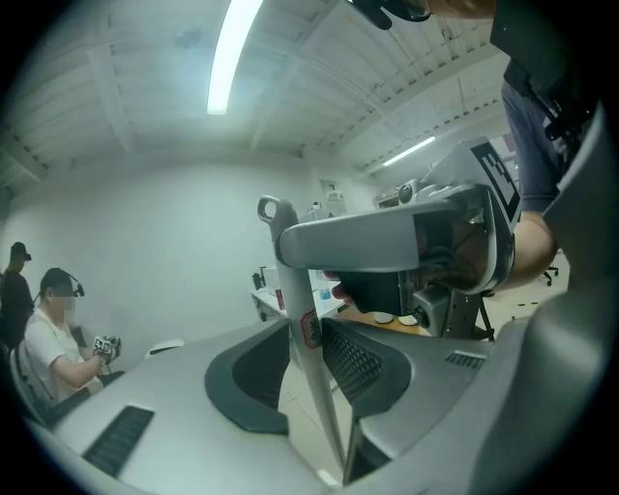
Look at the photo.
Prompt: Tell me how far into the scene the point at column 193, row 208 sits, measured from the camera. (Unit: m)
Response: 1.421 m.

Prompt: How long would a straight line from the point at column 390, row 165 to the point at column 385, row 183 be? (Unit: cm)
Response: 52.7 cm.

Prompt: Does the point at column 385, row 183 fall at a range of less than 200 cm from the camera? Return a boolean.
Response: False

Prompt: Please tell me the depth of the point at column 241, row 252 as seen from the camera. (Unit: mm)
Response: 1649 mm.

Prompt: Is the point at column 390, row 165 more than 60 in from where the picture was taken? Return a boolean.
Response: True

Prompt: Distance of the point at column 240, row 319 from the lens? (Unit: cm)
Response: 151.3 cm.

